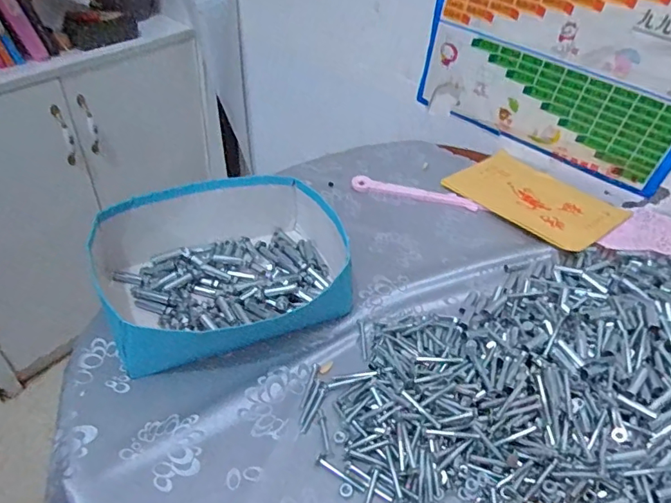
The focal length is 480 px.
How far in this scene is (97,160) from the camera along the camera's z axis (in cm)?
125.5

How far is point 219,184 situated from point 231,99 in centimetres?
79.0

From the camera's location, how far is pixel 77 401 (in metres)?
0.499

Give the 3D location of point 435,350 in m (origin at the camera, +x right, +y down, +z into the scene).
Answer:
(0.119, 0.120, 0.571)

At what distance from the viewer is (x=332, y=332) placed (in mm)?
607

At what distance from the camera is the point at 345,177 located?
0.879 m

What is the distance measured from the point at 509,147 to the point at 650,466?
0.635 meters

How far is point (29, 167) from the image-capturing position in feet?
3.779

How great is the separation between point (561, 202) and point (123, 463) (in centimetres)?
78.1

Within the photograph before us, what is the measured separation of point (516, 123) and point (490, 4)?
8.02 inches

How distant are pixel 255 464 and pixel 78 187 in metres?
1.076

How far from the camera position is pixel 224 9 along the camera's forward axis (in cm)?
123.6

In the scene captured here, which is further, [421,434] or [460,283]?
[460,283]

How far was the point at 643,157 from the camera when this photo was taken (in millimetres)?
821

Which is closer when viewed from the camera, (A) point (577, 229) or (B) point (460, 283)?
(B) point (460, 283)

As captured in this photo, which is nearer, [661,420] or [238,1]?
[661,420]

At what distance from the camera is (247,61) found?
1.319 meters

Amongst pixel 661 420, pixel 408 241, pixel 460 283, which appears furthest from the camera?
pixel 408 241

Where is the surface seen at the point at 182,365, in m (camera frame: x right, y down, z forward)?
(-0.178, 0.134, 0.543)

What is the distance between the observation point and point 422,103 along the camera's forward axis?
103.8 centimetres

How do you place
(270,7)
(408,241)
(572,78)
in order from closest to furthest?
(408,241) < (572,78) < (270,7)

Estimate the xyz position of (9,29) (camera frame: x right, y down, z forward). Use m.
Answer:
(-0.693, -0.468, 1.043)

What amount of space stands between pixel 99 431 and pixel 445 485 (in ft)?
1.170
